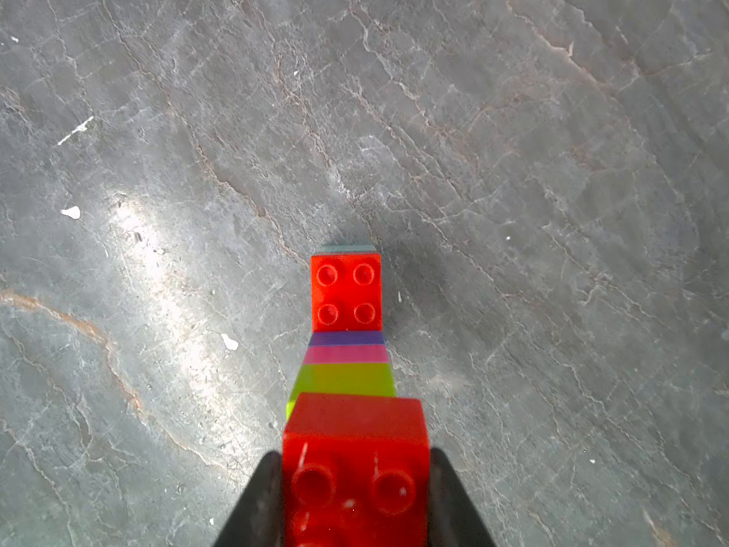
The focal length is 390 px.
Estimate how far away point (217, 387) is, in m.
0.236
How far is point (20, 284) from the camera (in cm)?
23.4
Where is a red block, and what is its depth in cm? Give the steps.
Pixel: (346, 277)
Endpoints: (311, 293), (381, 291)
Size in the image = √((381 − 311)² + (293 − 291)²) = 70 px
Real size ≈ 3.1 cm
Depth = focal length × real size / size in the image = 390 × 3.1 / 70 = 17.3 cm
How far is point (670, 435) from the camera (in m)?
0.238
